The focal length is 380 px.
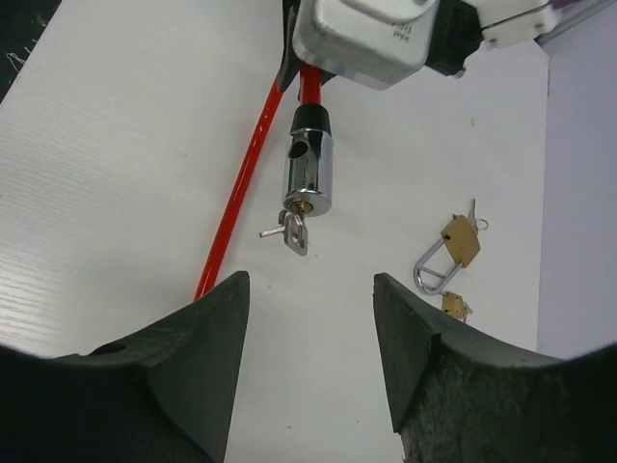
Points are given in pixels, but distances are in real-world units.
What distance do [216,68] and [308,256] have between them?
0.661 ft

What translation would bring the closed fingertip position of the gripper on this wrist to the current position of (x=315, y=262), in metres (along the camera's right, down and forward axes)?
(0.005, 0.009, 0.236)

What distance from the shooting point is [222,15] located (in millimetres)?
370

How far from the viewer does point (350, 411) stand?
0.38 meters

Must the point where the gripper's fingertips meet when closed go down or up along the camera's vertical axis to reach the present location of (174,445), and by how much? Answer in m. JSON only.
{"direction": "down", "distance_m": 0.024}

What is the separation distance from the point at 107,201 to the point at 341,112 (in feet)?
0.87

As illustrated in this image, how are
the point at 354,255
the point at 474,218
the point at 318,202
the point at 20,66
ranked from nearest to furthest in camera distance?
the point at 318,202, the point at 20,66, the point at 354,255, the point at 474,218

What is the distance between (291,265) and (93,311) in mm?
172

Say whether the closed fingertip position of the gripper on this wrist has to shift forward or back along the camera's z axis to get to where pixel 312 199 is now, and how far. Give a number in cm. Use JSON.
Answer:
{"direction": "forward", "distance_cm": 3.4}

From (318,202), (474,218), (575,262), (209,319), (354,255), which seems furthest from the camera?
(575,262)

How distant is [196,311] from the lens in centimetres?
10.3

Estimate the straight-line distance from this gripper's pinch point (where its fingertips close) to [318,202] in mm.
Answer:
51

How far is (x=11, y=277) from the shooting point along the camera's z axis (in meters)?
0.26

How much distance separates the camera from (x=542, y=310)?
1.936ft

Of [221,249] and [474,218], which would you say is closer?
[221,249]

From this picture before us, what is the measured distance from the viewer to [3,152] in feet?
0.86

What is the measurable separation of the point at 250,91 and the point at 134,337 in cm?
33.3

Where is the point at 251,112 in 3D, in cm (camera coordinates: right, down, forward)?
(-6.0, -12.1, 37.1)

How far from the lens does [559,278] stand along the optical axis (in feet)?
1.92

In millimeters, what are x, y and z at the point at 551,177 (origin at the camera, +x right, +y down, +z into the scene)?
(421, -103, 655)

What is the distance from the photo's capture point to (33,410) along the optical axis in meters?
0.04

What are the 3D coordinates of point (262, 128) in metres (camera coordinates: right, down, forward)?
(-0.048, -0.105, 0.370)

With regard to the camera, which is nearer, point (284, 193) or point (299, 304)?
point (284, 193)

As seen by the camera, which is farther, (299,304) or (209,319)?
(299,304)

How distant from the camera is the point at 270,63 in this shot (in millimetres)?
391

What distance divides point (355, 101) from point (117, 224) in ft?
0.97

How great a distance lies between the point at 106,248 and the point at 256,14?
0.28 m
